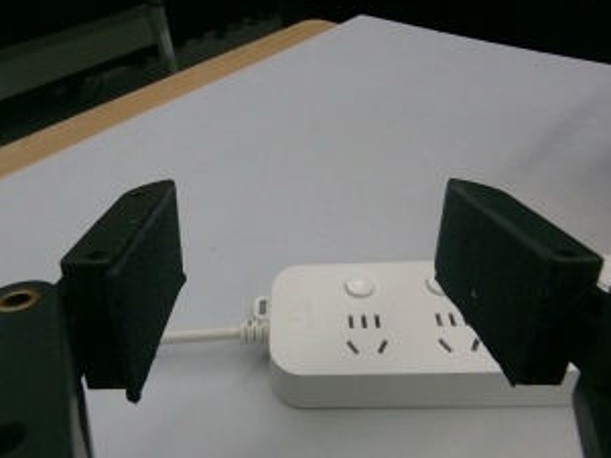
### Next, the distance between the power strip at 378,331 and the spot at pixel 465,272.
The distance of the power strip at 378,331 from the spot at pixel 465,272 is about 120 mm.

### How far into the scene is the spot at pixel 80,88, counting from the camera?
The distance between the lens and the spot at pixel 80,88 is 2108 mm.

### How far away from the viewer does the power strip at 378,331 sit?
From the viewpoint of this photo, the power strip at 378,331 is 215 mm away.

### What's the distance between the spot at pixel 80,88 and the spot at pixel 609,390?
The spot at pixel 80,88 and the spot at pixel 609,390 sit about 2453 mm from each other.

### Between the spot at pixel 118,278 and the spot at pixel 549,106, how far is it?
The distance from the spot at pixel 549,106 to the spot at pixel 118,278 is 467 mm.

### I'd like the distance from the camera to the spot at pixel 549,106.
From the viewpoint of this photo, the spot at pixel 549,106 is 436 mm away.

